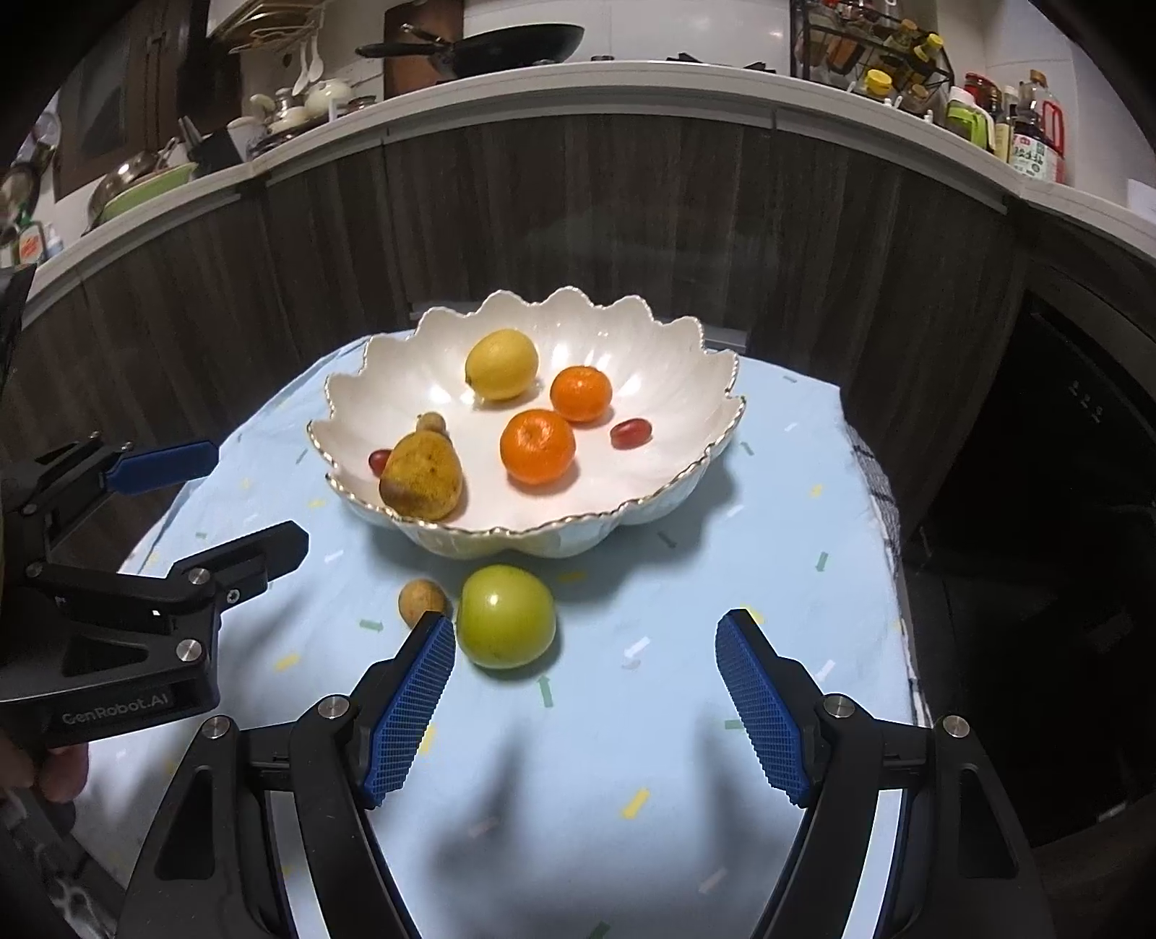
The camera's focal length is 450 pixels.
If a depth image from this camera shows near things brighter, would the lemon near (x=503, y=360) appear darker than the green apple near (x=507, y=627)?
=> yes
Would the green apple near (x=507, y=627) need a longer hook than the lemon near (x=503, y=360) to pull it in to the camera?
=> no
